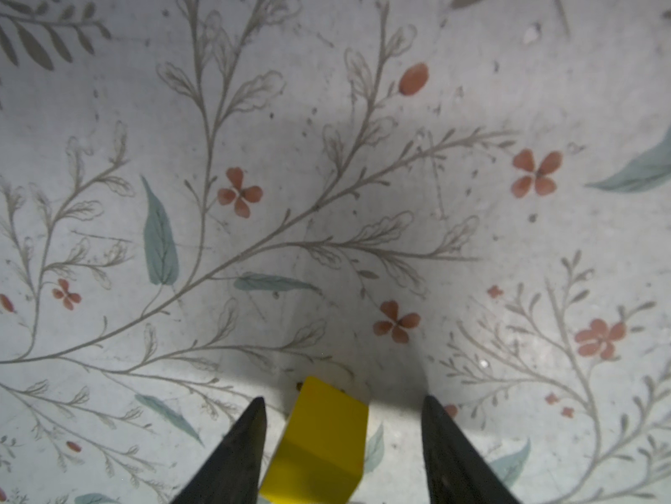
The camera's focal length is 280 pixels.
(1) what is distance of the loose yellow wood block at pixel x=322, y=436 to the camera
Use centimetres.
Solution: 8.5 cm
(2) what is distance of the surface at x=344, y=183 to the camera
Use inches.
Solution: 3.2 in
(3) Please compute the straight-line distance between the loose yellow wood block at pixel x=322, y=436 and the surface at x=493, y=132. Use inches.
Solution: 3.7 in
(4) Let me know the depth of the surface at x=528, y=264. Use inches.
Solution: 3.1 in
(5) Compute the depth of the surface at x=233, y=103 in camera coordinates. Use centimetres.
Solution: 8.2 cm
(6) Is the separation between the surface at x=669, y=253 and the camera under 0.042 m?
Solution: no
